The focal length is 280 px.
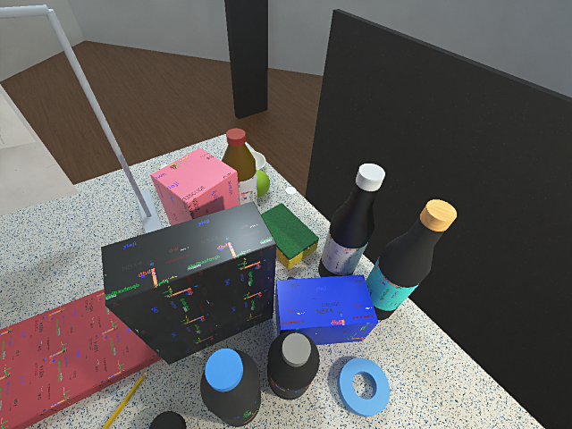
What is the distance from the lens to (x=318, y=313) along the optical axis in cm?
36.6

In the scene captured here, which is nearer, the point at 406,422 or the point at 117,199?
the point at 406,422

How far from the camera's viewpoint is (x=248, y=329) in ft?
1.39

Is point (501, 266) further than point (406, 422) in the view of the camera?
Yes

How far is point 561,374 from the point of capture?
0.65m

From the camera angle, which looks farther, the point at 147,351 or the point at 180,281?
the point at 147,351

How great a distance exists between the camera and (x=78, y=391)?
34.5cm

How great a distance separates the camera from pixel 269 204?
0.59 meters

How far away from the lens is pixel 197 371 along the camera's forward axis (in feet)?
1.26

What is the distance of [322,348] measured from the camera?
0.41 meters

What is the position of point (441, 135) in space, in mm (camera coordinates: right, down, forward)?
(352, -180, 635)

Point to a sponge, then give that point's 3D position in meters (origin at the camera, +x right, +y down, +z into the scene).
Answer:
[290,235], at (0.007, 0.037, 0.498)

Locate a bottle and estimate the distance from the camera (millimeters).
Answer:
[351,225], 366 millimeters

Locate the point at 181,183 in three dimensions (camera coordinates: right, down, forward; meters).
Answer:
(-0.124, -0.037, 0.331)

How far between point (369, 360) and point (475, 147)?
48.7 centimetres

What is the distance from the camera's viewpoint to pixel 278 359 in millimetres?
304

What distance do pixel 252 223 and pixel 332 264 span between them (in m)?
0.19

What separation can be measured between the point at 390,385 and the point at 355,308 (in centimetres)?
12.3

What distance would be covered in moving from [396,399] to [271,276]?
0.24 m

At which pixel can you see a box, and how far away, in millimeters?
[325,308], 370 millimeters
